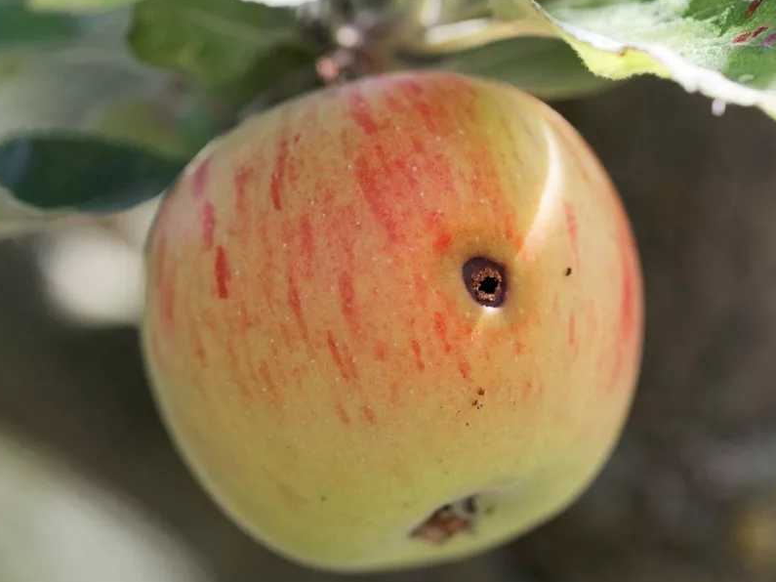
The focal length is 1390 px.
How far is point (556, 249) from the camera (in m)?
0.192
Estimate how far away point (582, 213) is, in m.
0.198
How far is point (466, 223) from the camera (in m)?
0.187
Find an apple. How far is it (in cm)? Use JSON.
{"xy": [395, 320], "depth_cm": 18.3}
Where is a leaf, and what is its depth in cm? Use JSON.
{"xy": [712, 34], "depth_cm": 17.3}
